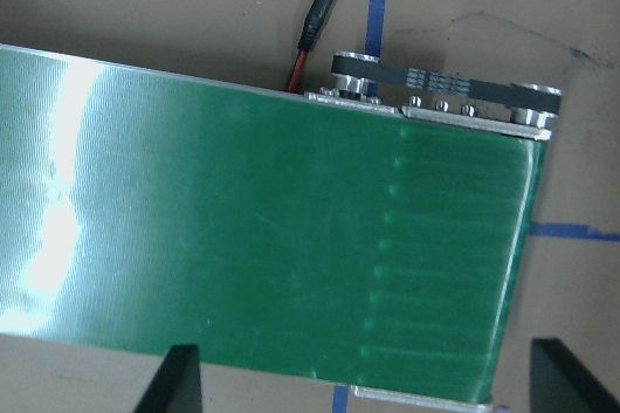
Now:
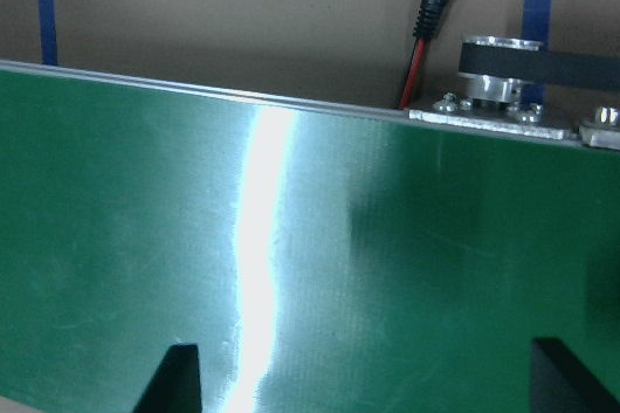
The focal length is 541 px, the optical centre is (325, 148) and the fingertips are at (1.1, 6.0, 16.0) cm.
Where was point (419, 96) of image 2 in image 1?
[299, 87]
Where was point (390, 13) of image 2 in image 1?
[281, 31]
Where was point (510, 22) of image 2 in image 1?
[358, 44]
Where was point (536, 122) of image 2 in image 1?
[379, 103]
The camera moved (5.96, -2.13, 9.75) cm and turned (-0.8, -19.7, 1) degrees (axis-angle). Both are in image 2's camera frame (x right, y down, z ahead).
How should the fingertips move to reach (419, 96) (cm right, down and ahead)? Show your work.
Same point in image 1: (299, 87)
Lens distortion: small
Corrected for the turn = (299, 87) rotated by (0.8, 19.7, -1) degrees = (489, 75)
Disparity in x = 489 - 419 = 70 px
Pixels from centre = 489 - 325 = 164 px
Depth = (focal length * move right - pixels from centre * move ahead) / disparity = (541 * 5.96 - 164 * 9.75) / 70 = (3224.36 - 1599) / 70 = 1625.36 / 70 = 23.2 cm
Right of the camera = (x - centre x) * depth / focal length = (419 - 325) * 23.2 / 541 = 4.0 cm
Down from the camera = (y - centre y) * depth / focal length = (96 - 148) * 23.2 / 541 = -2.2 cm
From the fingertips = (right, down, depth) - fingertips = (4.0, -2.2, 23.2) - (1.1, 6.0, 16.0) = (2.9, -8.2, 7.2) cm
Between the fingers? no
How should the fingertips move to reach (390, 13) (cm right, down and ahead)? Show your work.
Same point in image 1: (281, 31)
Lens distortion: small
Corrected for the turn = (281, 31) rotated by (0.8, 19.7, -1) degrees = (468, 18)
Disparity in x = 468 - 390 = 78 px
Pixels from centre = 468 - 325 = 143 px
Depth = (focal length * move right - pixels from centre * move ahead) / disparity = (541 * 5.96 - 143 * 9.75) / 78 = (3224.36 - 1394.25) / 78 = 1830.11 / 78 = 23.5 cm
Right of the camera = (x - centre x) * depth / focal length = (390 - 325) * 23.5 / 541 = 2.8 cm
Down from the camera = (y - centre y) * depth / focal length = (13 - 148) * 23.5 / 541 = -5.9 cm
From the fingertips = (right, down, depth) - fingertips = (2.8, -5.9, 23.5) - (1.1, 6.0, 16.0) = (1.7, -11.9, 7.5) cm
Between the fingers? no
